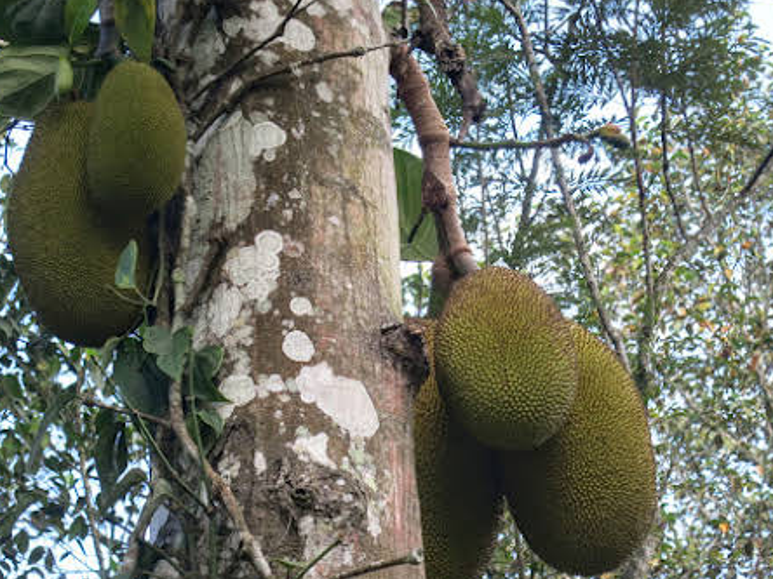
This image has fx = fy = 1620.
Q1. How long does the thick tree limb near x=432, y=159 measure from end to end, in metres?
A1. I'd put the thick tree limb near x=432, y=159 at 0.35 metres.

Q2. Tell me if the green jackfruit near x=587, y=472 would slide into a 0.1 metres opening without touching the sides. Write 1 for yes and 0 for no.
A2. 0

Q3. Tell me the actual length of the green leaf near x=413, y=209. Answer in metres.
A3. Best guess, 0.18 metres.

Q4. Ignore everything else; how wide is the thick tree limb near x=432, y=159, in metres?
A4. Roughly 0.04 metres.

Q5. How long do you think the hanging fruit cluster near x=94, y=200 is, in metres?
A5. Roughly 0.36 metres at its longest.

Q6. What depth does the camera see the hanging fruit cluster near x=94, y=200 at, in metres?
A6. Depth: 2.04 metres.

